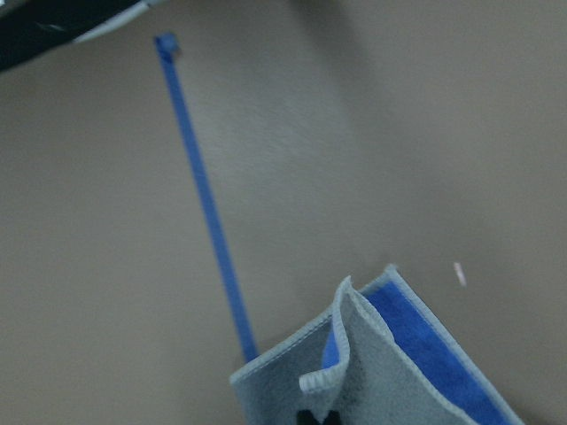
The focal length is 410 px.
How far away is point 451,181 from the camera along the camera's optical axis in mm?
325

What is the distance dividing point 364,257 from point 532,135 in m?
0.16

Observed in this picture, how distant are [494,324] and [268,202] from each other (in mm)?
201

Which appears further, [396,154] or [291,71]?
[291,71]

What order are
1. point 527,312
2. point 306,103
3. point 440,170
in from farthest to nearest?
point 306,103, point 440,170, point 527,312

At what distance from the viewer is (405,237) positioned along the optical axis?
32.5 cm

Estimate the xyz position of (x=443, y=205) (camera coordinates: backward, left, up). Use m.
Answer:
(-0.323, -0.125, 0.004)

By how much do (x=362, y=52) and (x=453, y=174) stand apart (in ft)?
0.45

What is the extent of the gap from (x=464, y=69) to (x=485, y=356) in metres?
0.23

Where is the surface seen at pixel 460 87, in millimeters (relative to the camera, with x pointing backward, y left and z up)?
(-339, -145, 103)

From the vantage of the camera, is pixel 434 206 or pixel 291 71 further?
pixel 291 71

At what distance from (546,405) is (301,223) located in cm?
21.7

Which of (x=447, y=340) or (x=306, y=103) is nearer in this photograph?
(x=447, y=340)

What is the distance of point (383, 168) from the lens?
0.34m

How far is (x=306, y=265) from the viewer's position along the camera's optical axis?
0.34 meters

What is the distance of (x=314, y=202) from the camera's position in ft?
1.16

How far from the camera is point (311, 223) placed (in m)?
0.35

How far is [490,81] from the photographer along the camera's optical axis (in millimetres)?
333

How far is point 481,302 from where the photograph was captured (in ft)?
0.98

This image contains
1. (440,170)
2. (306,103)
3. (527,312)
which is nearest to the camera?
(527,312)

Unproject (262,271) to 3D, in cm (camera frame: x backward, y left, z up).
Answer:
(-35.3, 1.9, -5.2)

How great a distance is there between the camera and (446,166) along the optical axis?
12.93 inches

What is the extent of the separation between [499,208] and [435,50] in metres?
0.15
